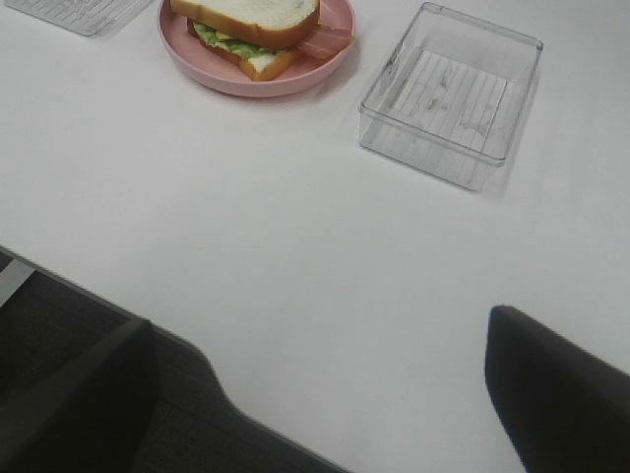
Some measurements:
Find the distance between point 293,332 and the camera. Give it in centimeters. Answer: 36.0 centimeters
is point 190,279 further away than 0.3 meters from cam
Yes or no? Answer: yes
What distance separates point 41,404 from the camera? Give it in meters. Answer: 0.081 meters
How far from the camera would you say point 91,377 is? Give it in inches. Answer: 3.5 inches
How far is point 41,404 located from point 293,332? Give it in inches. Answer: 11.3 inches
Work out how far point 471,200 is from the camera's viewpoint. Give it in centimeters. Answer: 44.3 centimeters
